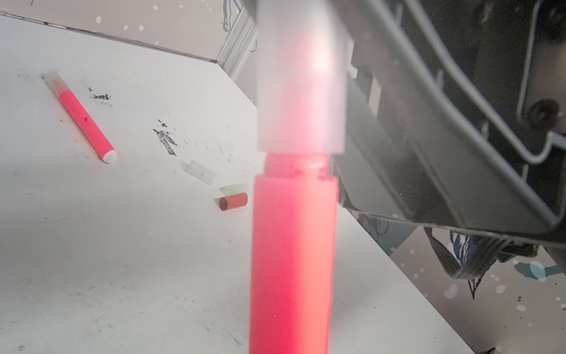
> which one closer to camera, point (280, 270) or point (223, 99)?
Point (280, 270).
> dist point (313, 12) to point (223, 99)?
688mm.
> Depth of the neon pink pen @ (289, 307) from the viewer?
63mm.
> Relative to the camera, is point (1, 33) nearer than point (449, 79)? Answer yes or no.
No.
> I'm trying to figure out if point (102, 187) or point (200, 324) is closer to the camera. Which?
Point (200, 324).
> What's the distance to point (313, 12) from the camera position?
64mm.
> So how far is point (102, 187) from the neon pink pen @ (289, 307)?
379mm.
